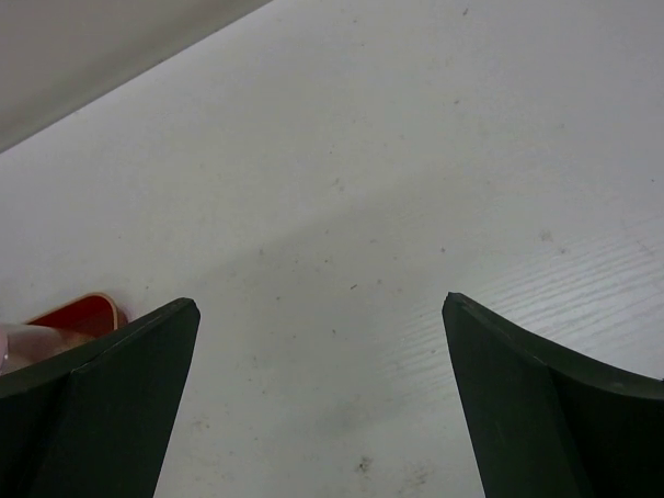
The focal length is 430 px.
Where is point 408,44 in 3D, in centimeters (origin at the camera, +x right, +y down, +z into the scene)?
(6.3, -17.0, 35.6)

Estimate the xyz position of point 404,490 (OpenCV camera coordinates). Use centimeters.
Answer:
(4.0, 13.2, 23.3)

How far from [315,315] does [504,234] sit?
5.22 inches

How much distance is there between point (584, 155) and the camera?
0.890 ft

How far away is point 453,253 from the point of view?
0.901 ft

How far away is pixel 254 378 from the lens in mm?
286

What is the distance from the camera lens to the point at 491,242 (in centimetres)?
27.0

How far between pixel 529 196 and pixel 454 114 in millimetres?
86

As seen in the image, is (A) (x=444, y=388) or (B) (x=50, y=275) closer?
(A) (x=444, y=388)

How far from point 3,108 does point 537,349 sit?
59.4cm

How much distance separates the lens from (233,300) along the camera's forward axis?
315 millimetres

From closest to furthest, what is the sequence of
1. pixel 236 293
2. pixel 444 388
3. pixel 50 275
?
pixel 444 388, pixel 236 293, pixel 50 275

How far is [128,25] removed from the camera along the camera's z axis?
443 millimetres

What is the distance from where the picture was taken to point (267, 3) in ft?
1.449

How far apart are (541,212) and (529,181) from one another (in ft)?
0.076

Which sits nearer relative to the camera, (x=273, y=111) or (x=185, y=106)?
(x=273, y=111)

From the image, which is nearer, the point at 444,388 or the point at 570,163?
the point at 444,388

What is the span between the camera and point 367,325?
0.275m

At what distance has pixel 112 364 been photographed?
3.67 inches

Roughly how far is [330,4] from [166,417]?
404mm

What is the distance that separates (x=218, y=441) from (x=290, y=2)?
40.3 centimetres

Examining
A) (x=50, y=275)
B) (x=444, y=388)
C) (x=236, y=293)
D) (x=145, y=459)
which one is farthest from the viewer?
(x=50, y=275)

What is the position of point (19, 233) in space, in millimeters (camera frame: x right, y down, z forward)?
(-316, -16, 431)
